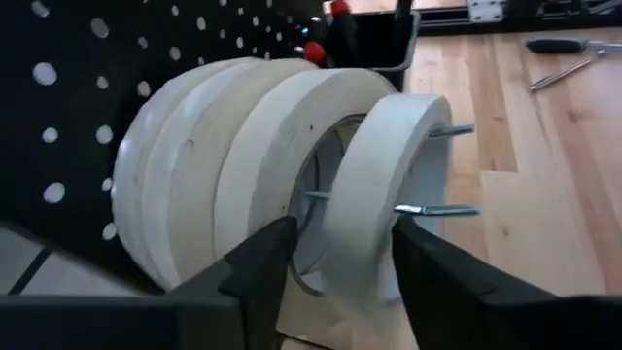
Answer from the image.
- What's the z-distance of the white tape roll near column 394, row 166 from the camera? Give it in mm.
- About 97mm
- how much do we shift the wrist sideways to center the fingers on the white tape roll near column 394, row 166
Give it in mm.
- Right: 15mm
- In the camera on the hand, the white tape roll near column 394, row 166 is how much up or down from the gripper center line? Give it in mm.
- Up: 25mm
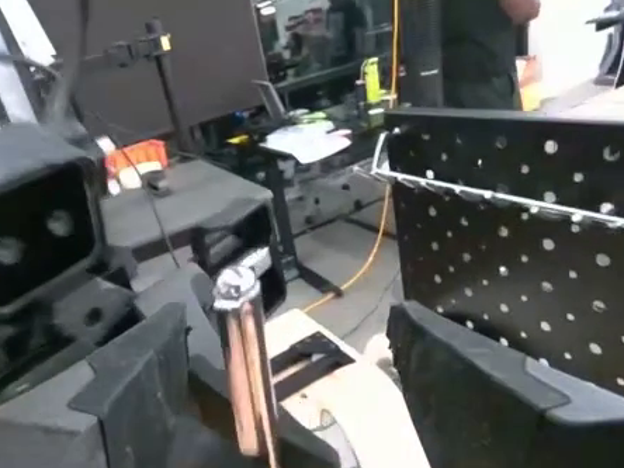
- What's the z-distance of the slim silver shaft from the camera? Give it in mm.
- About 111mm
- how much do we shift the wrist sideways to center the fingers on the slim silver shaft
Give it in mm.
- Left: 12mm
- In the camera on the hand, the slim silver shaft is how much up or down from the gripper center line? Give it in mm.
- Down: 15mm
